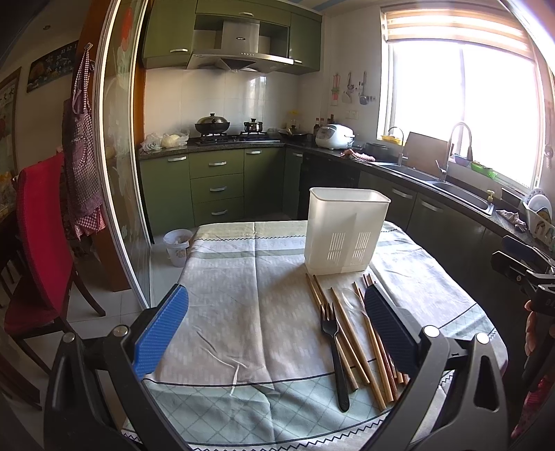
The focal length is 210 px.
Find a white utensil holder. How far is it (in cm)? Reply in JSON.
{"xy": [343, 232], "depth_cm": 35.9}
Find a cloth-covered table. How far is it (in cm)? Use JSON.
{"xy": [221, 278], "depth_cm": 38.4}
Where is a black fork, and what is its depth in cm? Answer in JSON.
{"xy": [335, 354], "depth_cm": 24.8}
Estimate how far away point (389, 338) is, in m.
0.077
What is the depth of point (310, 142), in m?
1.871
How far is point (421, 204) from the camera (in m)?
0.865
